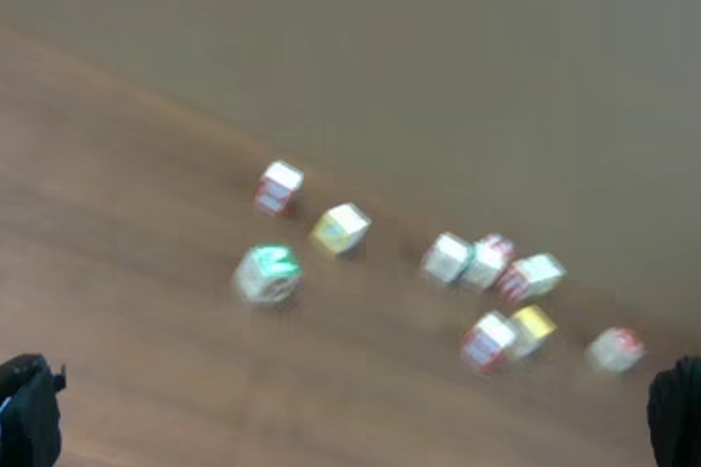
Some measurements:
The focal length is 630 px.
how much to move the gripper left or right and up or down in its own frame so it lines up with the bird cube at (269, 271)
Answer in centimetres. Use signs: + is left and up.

[7.0, -19.7]

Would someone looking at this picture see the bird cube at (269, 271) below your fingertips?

no

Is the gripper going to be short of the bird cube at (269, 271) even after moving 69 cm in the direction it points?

no

